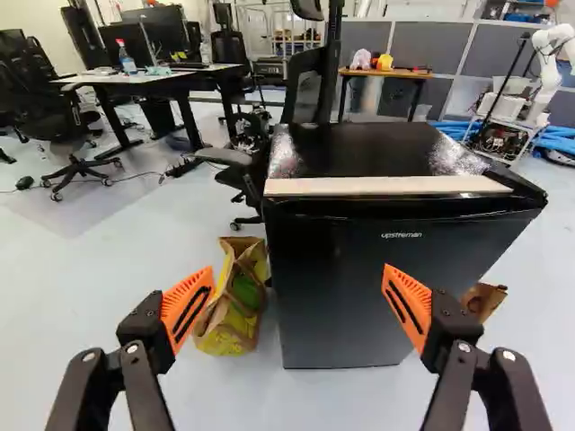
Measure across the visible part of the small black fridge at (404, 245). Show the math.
Actual span ≈ 44.9 cm
Edges: (268, 245), (508, 245)
Apparent span = 508 - 268 = 240 px
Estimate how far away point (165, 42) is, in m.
1.667
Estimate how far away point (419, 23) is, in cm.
229.9
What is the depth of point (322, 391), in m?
0.784
